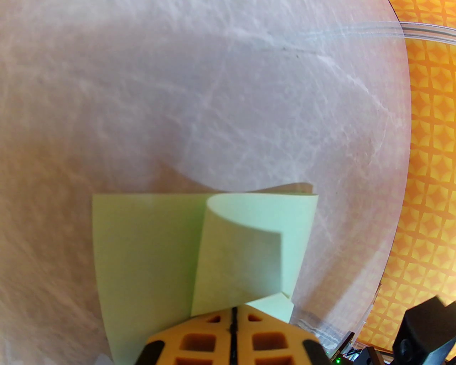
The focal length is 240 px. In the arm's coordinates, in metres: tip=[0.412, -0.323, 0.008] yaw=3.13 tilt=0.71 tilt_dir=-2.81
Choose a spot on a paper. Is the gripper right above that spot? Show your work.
Paper: pixel (170, 253)
Where the gripper would land: (212, 301)
Error right in the image ~ -0.020 m
Error up in the image ~ 0.032 m
Image right, in the arm's axes = (cos(yaw), sin(yaw)) = (cos(3.13), sin(3.13)) = (-1.000, 0.012)
Image up, in the arm's axes = (-sin(yaw), cos(yaw)) = (-0.012, -1.000)
Move = error right * image right + error up * image up = -0.020 * (-1.000, 0.012) + 0.032 * (-0.012, -1.000) = (0.020, -0.032) m
New position = tip + move = (0.412, -0.323) + (0.020, -0.032) = (0.432, -0.355) m
Distance to move = sqrt(0.020**2 + (-0.032)**2) = 0.038 m
Lined up (within 0.02 m)? 0.038 >= 0.02, so no
